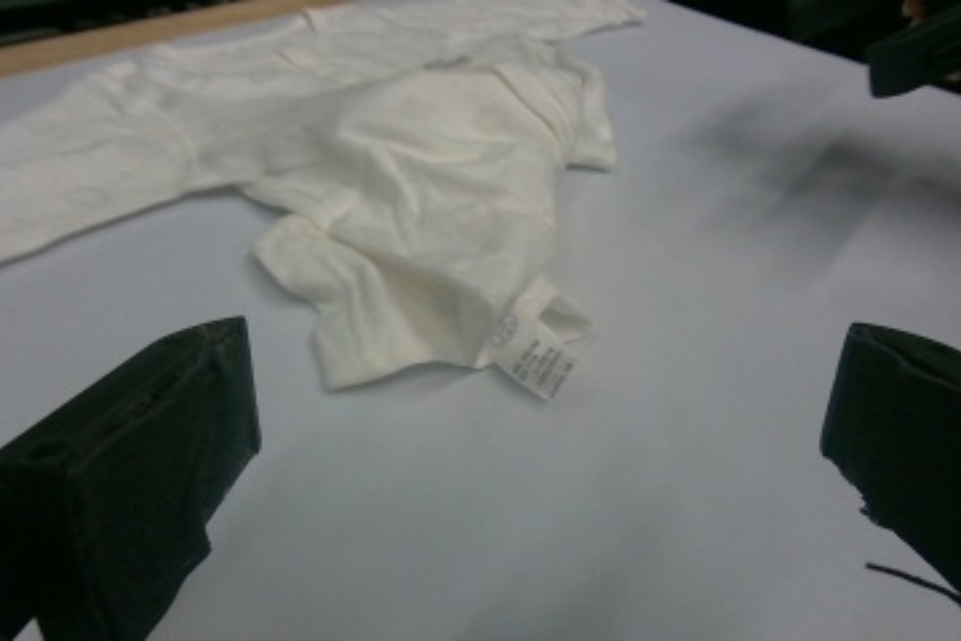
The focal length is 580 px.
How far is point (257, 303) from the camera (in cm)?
21.7
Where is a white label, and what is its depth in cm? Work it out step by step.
Position in the image: (535, 356)
Opposite edges: (513, 378), (548, 331)
Size in the image = √((548 − 513)² + (378 − 331)²) = 59 px
True size ≈ 2.0 cm
Distance from the camera = focal length × true size ÷ size in the image = 580 × 2.0 ÷ 59 = 19.7 cm
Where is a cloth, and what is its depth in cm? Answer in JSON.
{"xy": [396, 121], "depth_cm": 25.8}
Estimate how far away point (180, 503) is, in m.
0.07
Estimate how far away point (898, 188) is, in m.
0.33
